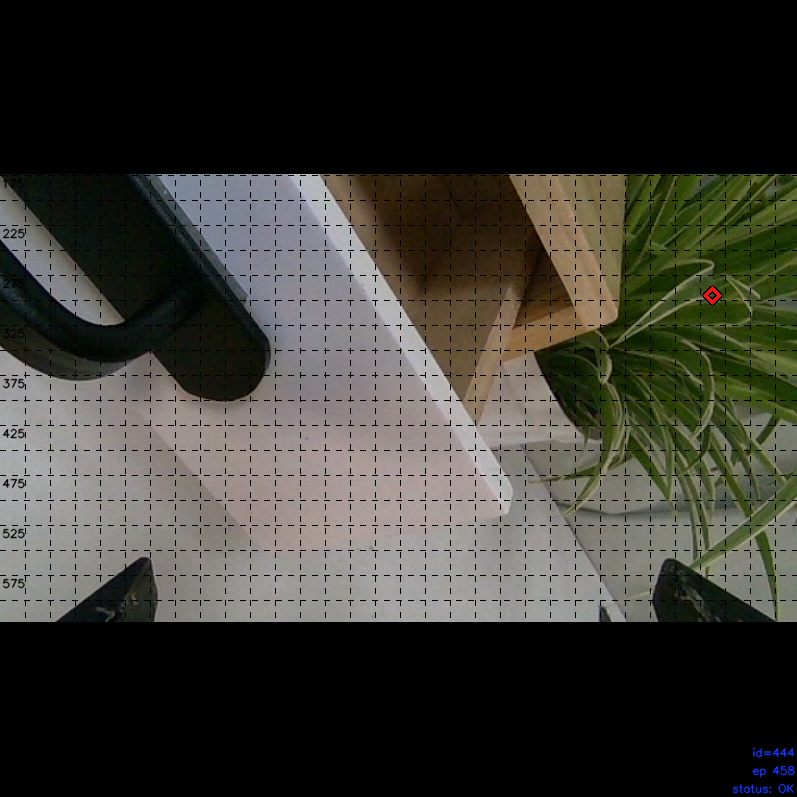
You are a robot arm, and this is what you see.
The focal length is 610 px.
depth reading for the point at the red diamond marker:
29 centimetres
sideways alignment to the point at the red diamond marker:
17 centimetres to the right
